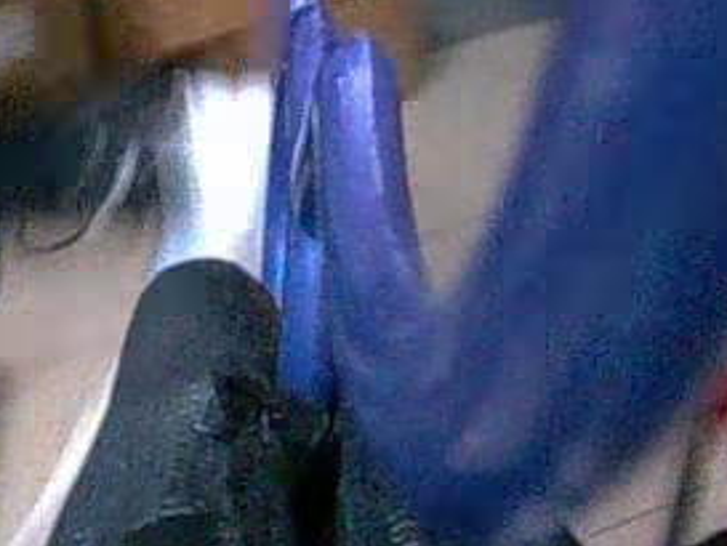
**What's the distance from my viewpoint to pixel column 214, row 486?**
Around 6.7 cm

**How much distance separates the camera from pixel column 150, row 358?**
Around 8.0 cm

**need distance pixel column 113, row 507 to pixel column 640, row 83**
Around 4.0 cm

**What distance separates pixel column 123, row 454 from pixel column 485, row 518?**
Around 2.3 cm

